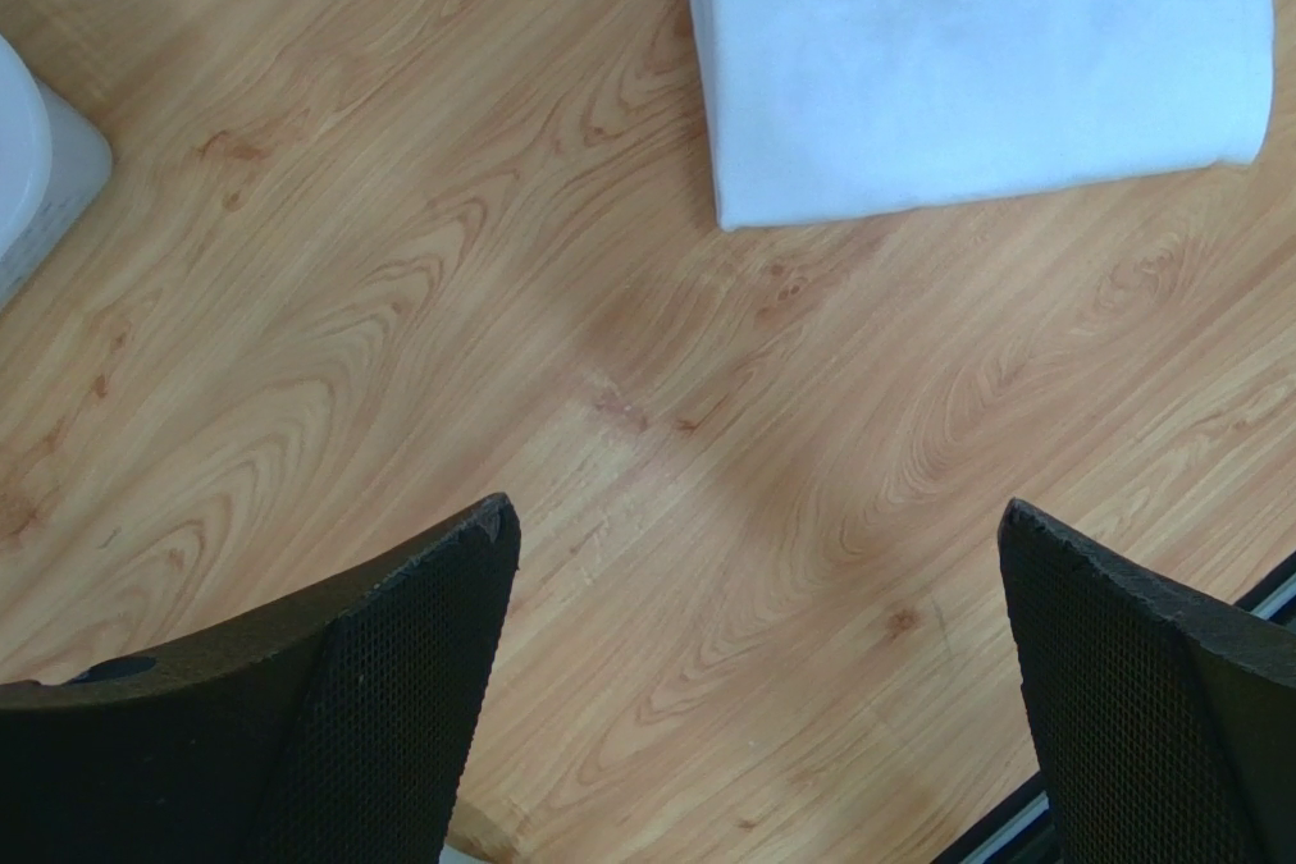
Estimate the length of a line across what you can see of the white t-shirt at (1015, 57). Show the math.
True size ≈ 22.2 cm
Opposite edges: (703, 87), (1273, 33)
Apparent size = √((1273 − 703)² + (87 − 33)²) = 573 px
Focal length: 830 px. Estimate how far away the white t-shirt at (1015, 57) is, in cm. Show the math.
Distance from the camera = focal length × true size ÷ apparent size = 830 × 22.2 ÷ 573 = 32.2 cm
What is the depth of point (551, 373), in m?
0.36
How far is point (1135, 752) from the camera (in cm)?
9.4
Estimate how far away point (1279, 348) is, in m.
0.39
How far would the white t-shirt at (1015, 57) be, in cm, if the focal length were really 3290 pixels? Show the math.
Distance from the camera = focal length × true size ÷ apparent size = 3290 × 22.2 ÷ 573 = 127.5 cm
